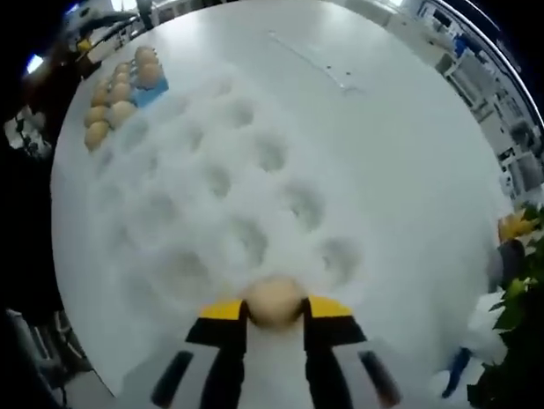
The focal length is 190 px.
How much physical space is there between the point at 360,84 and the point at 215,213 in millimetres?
278

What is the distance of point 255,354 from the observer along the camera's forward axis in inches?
4.75

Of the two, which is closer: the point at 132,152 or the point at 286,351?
the point at 286,351

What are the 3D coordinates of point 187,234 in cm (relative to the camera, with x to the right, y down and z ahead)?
(-6.5, 2.2, 13.2)

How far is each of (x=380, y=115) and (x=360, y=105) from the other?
32mm

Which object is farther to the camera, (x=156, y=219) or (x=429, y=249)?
(x=429, y=249)

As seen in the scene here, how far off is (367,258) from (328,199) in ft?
0.219

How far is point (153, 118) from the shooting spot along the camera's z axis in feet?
0.501

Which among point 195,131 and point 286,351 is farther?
point 195,131

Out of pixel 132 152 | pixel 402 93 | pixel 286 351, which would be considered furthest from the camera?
pixel 402 93

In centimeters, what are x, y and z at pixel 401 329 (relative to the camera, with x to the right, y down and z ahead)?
(14.1, 13.4, 12.9)

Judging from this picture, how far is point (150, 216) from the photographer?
13.4 cm

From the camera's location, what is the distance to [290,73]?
213 mm

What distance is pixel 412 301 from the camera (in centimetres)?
13.8

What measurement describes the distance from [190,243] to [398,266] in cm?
19.5

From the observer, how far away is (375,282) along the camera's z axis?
0.472 feet

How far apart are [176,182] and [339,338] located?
0.151 meters

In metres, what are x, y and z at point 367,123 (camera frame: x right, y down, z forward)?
(0.119, -0.102, 0.194)

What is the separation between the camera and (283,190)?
14.8 cm

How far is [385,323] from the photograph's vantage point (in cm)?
13.2

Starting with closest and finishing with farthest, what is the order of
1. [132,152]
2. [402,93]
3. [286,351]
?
[286,351], [132,152], [402,93]

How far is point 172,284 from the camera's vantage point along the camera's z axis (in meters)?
0.133

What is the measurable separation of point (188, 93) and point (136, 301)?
223 mm
